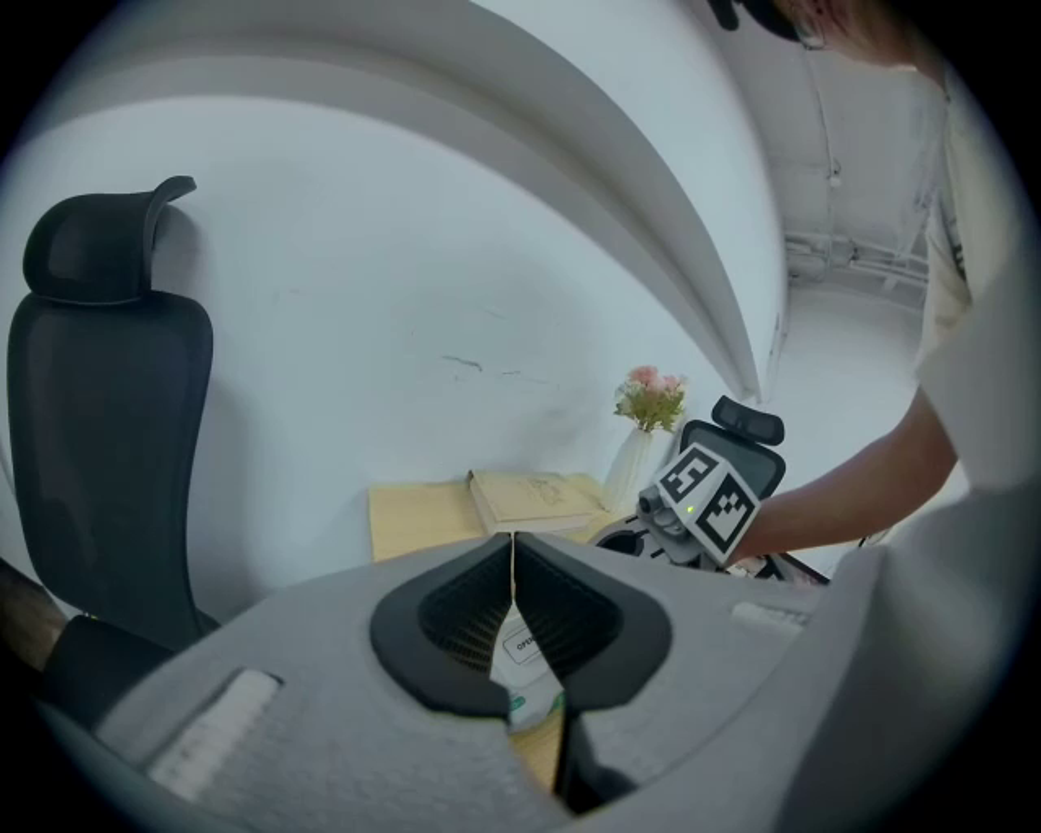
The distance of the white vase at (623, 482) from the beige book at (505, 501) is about 302 mm.
